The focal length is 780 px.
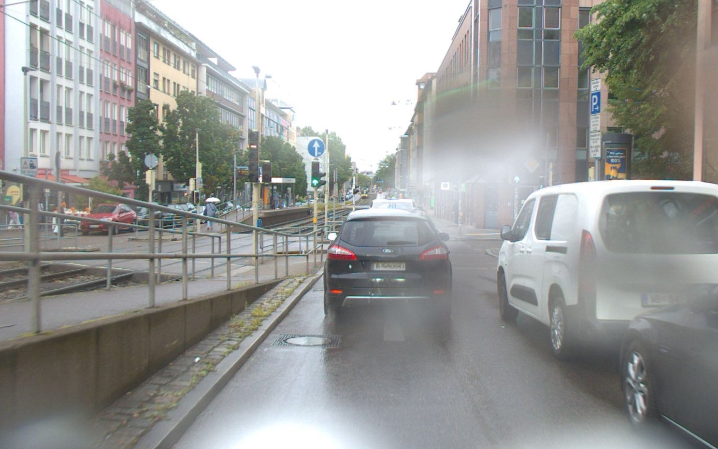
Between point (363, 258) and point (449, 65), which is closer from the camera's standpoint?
point (363, 258)

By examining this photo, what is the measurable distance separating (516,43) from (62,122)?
29370 millimetres

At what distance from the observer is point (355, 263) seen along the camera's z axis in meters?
10.0

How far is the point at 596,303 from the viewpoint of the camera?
290 inches

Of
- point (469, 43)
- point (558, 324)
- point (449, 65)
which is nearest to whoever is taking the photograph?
point (558, 324)

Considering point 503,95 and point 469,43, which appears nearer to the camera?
point 503,95

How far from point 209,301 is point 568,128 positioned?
39.4 metres

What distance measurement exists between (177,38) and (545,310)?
3029 inches

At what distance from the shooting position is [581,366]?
733 cm

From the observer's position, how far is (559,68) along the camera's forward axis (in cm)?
4486

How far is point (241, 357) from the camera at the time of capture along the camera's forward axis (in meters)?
7.72

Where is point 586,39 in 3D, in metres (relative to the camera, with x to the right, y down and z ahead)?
(8.34, -6.47, 28.12)

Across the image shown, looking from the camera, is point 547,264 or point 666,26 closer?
point 547,264

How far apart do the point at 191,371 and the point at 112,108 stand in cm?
5828

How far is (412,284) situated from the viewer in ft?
32.6

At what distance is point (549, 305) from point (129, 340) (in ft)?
14.6

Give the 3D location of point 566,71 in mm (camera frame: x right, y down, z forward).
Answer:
(12091, -8513, 44817)

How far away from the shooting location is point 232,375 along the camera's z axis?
6951 mm

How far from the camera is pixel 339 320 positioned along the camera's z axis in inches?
411

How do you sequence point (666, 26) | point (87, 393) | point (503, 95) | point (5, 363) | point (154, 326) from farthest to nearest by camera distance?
point (503, 95)
point (666, 26)
point (154, 326)
point (87, 393)
point (5, 363)

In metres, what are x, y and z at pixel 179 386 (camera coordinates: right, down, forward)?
(-1.45, 1.25, 6.42)

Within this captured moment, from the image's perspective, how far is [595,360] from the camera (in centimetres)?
749

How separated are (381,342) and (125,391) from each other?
4527mm
